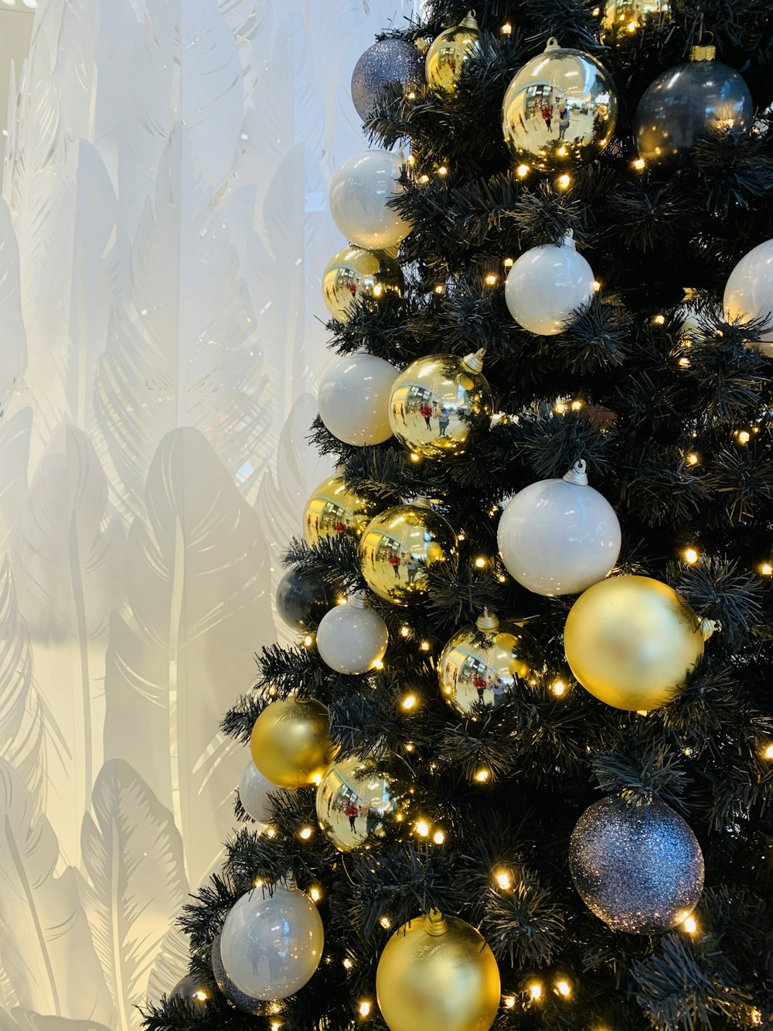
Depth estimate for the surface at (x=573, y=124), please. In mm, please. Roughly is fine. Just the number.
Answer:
784
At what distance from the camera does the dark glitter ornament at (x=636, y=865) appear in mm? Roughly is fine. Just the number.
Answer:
724
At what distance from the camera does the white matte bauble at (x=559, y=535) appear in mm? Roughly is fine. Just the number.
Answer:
756
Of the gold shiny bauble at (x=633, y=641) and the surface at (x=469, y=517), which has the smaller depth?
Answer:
gold shiny bauble at (x=633, y=641)
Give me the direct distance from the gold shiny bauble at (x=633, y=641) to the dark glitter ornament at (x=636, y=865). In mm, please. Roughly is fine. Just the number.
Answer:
163
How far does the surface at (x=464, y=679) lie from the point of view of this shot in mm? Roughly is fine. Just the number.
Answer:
816
